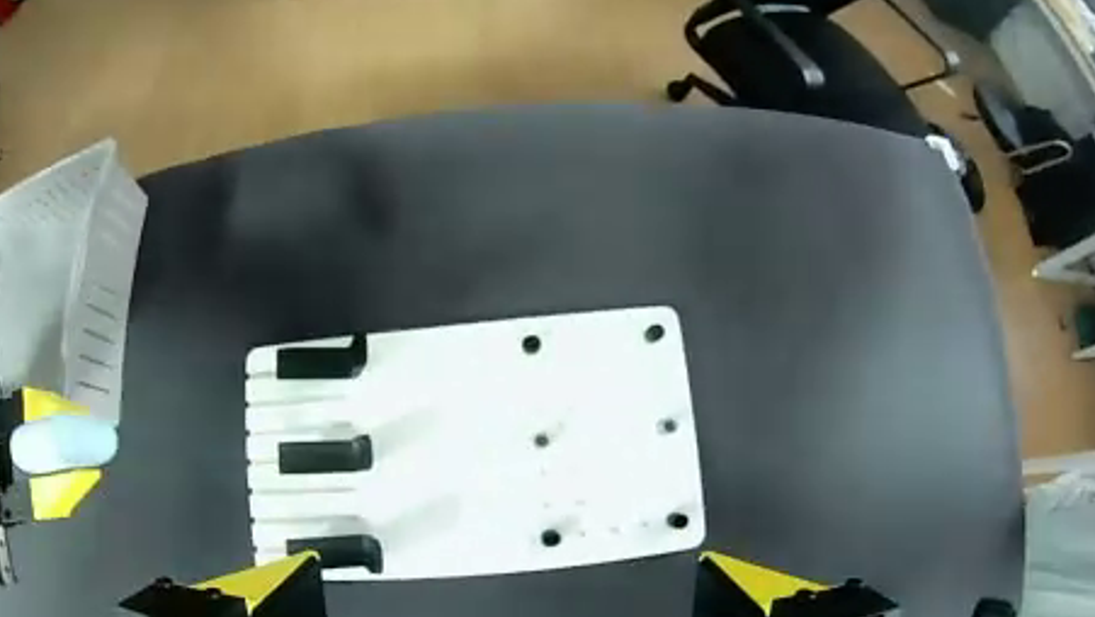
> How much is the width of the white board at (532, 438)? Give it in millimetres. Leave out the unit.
157
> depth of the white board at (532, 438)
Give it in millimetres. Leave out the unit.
316
